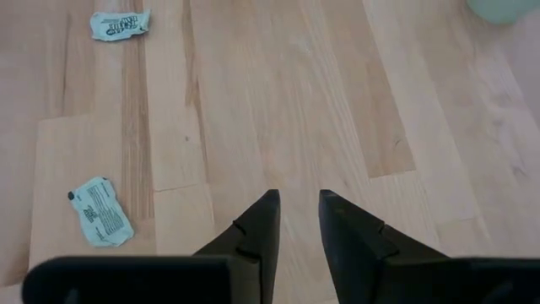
In a NumPy image array indexed as img[row, col] with row 0 at the top, is the row index of the green packet @ (115, 25) larger than that of the pale green-and-white Stevia packet @ (107, 230)?
Answer: no
If objects in the photo were listed from top to bottom, which of the pale green-and-white Stevia packet @ (107, 230) or the green packet @ (115, 25) would come earlier?
Answer: the green packet
